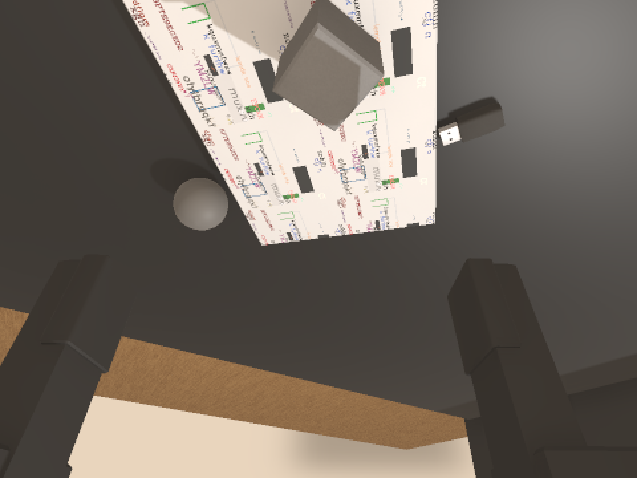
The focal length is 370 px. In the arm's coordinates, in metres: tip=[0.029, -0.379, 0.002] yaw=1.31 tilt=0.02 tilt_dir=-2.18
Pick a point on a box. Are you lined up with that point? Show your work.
Box: at (283, 142)
Going straight down, the gripper lands at: (306, 116)
Error right in the image ≈ -0.012 m
Error up in the image ≈ -0.016 m
Image right, in the arm's axes = (cos(yaw), sin(yaw)) = (cos(1.31), sin(1.31)) = (0.258, 0.966)
Image up, in the arm's axes = (-sin(yaw), cos(yaw)) = (-0.966, 0.258)
Move = error right × image right + error up × image up = -0.012 × (0.258, 0.966) + (-0.016) × (-0.966, 0.258) = (0.012, -0.016) m
Goal = tip + move = (0.029, -0.379) + (0.012, -0.016) = (0.041, -0.395) m
Length of the move = √(0.012² + (-0.016)²) = 0.02000 m
Lined up (within 0.02 m)? 0.02000 ≥ 0.02, so no
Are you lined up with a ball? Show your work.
Ball: at (201, 203)
Going straight down, the gripper lands at: (306, 116)
Error right in the image ≈ -0.080 m
Error up in the image ≈ -0.088 m
Image right, in the arm's axes = (cos(yaw), sin(yaw)) = (cos(1.31), sin(1.31)) = (0.258, 0.966)
Image up, in the arm's axes = (-sin(yaw), cos(yaw)) = (-0.966, 0.258)
Move = error right × image right + error up × image up = -0.080 × (0.258, 0.966) + (-0.088) × (-0.966, 0.258) = (0.064, -0.100) m
Goal = tip + move = (0.029, -0.379) + (0.064, -0.100) = (0.093, -0.479) m
Length of the move = √(0.064² + (-0.100)²) = 0.119 m
Lined up (within 0.02 m)? 0.119 ≥ 0.02, so no
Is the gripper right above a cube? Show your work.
Cube: at (328, 65)
Going straight down, the gripper lands at: (306, 116)
Error right in the image ≈ 0.011 m
Error up in the image ≈ 0.038 m
Image right, in the arm's axes = (cos(yaw), sin(yaw)) = (cos(1.31), sin(1.31)) = (0.258, 0.966)
Image up, in the arm's axes = (-sin(yaw), cos(yaw)) = (-0.966, 0.258)
Move = error right × image right + error up × image up = 0.011 × (0.258, 0.966) + 0.038 × (-0.966, 0.258) = (-0.034, 0.020) m
Goal = tip + move = (0.029, -0.379) + (-0.034, 0.020) = (-0.005, -0.359) m
Length of the move = √((-0.034)² + 0.020²) = 0.039 m
Lined up (within 0.02 m)? 0.039 ≥ 0.02, so no
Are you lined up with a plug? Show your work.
Plug: at (473, 124)
Going straight down, the gripper lands at: (306, 116)
Error right in the image ≈ 0.101 m
Error up in the image ≈ -0.034 m
Image right, in the arm's axes = (cos(yaw), sin(yaw)) = (cos(1.31), sin(1.31)) = (0.258, 0.966)
Image up, in the arm's axes = (-sin(yaw), cos(yaw)) = (-0.966, 0.258)
Move = error right × image right + error up × image up = 0.101 × (0.258, 0.966) + (-0.034) × (-0.966, 0.258) = (0.059, 0.089) m
Goal = tip + move = (0.029, -0.379) + (0.059, 0.089) = (0.088, -0.290) m
Length of the move = √(0.059² + 0.089²) = 0.107 m
Lined up (within 0.02 m)? 0.107 ≥ 0.02, so no
